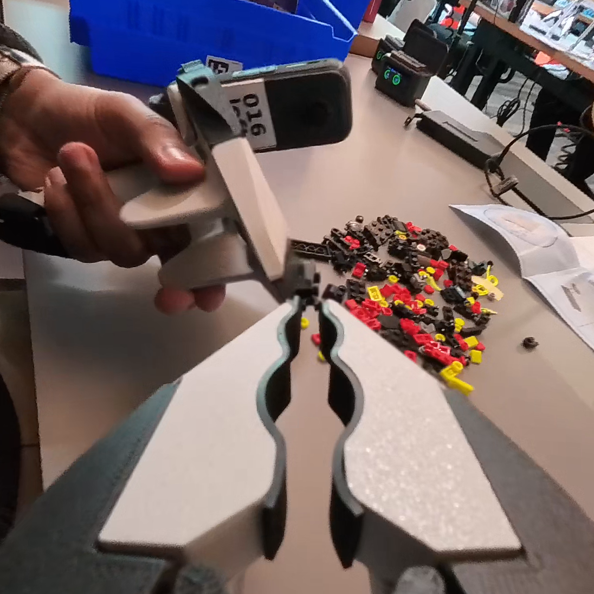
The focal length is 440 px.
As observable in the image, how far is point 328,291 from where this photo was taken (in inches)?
13.24

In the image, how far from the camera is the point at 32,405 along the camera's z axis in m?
0.23

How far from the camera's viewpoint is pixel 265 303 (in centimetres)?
31.5

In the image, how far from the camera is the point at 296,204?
1.400 feet

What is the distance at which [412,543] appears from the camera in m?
0.06

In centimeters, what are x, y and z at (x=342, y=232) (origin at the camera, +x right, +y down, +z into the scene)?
(4.2, -5.6, 40.4)

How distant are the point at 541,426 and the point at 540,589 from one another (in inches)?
11.36

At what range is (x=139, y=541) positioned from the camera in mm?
62

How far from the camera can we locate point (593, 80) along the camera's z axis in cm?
165.6

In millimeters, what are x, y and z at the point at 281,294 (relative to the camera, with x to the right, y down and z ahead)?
(-5, 0, 164)

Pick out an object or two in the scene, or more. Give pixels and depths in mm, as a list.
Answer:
- instruction booklet [581, 288]: 453 mm

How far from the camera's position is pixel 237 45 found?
0.51 m
